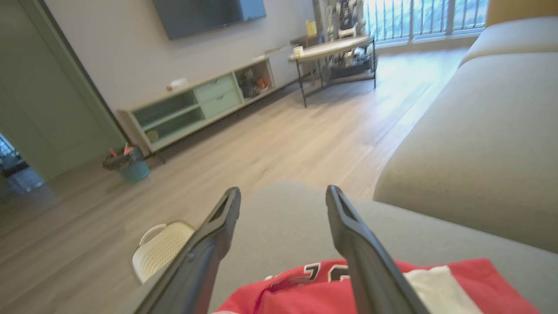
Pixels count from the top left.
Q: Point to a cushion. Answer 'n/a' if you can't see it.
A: <283, 231>
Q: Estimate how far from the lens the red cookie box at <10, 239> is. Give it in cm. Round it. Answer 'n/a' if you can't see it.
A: n/a
